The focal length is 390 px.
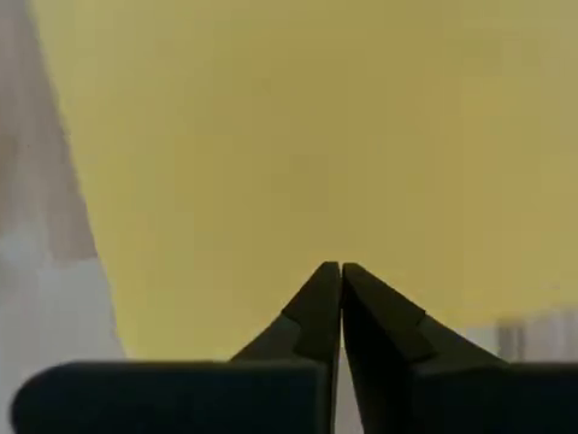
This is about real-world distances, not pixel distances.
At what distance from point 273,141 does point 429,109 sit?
7.1 centimetres

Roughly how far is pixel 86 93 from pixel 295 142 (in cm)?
10.0

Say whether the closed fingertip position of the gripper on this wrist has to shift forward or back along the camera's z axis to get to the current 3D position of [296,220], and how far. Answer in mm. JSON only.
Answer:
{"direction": "forward", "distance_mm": 76}

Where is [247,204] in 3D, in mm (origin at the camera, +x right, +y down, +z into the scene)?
(-19, -6, 185)

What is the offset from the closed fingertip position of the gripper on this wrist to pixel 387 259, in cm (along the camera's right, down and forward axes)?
(3.1, 0.1, 7.5)

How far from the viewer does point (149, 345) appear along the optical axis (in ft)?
0.656

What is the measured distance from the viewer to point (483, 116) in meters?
0.169

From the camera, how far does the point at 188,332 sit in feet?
0.647

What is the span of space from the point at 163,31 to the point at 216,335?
14.4 centimetres

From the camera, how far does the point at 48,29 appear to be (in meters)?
0.182

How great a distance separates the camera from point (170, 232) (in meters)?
0.191

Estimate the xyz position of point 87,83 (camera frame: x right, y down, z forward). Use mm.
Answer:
(-92, -61, 184)

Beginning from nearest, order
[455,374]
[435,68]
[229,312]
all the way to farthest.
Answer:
[455,374]
[435,68]
[229,312]

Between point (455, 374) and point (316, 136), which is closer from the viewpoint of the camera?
point (455, 374)

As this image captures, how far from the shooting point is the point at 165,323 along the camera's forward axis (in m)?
0.198

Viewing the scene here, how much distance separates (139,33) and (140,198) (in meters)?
0.074

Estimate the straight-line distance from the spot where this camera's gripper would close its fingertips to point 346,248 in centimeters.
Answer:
7.7

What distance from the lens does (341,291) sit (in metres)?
0.087

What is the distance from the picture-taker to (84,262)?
198mm

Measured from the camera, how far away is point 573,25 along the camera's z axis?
0.520ft

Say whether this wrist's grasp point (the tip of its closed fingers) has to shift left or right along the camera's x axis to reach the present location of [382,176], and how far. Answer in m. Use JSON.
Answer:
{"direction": "right", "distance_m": 0.027}

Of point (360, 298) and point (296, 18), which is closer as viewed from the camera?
point (360, 298)

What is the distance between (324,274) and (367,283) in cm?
1.1

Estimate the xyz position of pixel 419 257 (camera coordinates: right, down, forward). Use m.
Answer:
(0.062, 0.019, 0.182)

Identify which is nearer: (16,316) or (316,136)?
(316,136)

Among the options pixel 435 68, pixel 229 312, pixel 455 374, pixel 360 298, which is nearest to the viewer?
pixel 455 374

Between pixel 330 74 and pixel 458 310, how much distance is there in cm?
12.6
